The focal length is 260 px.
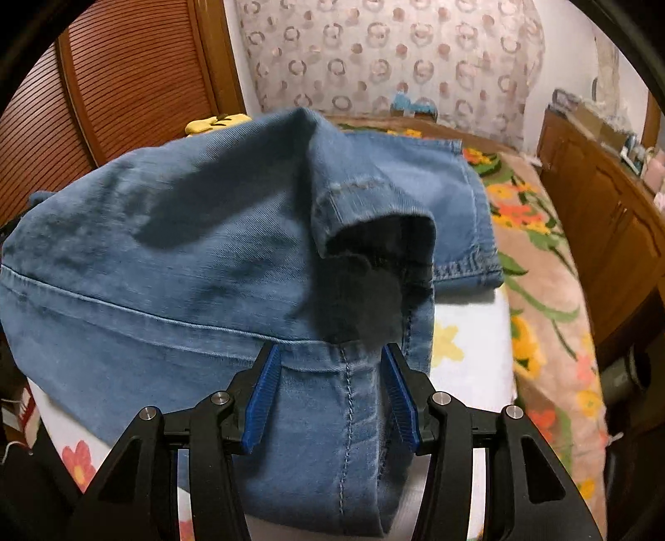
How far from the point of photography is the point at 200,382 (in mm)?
114

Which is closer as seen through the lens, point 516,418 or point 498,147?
point 516,418

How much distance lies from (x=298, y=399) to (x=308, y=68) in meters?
2.088

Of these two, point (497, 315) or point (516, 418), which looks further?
point (497, 315)

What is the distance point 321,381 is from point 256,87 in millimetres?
2303

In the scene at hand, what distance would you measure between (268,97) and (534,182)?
6.495 ft

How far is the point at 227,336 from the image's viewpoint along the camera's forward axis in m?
0.125

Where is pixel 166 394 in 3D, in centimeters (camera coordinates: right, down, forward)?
(-8.7, 5.8, 10.9)

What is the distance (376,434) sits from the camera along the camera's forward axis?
101mm

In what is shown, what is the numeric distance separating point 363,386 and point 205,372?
79mm

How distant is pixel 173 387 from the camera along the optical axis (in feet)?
0.364

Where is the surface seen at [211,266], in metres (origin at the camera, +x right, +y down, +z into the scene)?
(-0.064, -0.011, 0.131)

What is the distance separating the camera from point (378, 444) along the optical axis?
99 millimetres

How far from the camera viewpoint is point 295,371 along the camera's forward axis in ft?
0.383

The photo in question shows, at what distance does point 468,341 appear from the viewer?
0.148 m

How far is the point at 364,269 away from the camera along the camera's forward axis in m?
0.133

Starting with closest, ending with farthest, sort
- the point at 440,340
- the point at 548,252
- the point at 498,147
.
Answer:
1. the point at 440,340
2. the point at 548,252
3. the point at 498,147

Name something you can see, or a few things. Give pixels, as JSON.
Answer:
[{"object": "pants", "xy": [166, 250]}]
